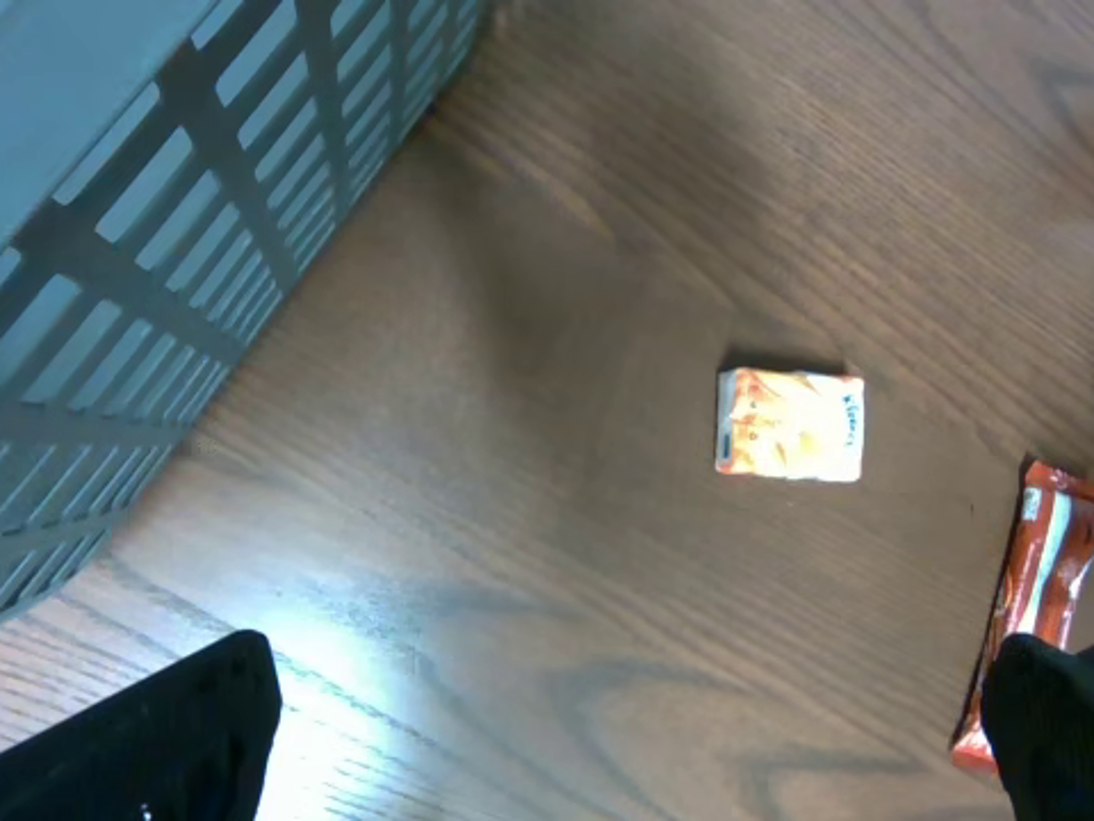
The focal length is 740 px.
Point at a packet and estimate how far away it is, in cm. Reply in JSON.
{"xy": [1060, 516], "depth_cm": 42.7}
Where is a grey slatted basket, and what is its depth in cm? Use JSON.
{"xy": [67, 356], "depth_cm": 17.2}
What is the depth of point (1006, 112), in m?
0.465
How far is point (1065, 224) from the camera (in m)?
0.469
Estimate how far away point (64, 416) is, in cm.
19.0
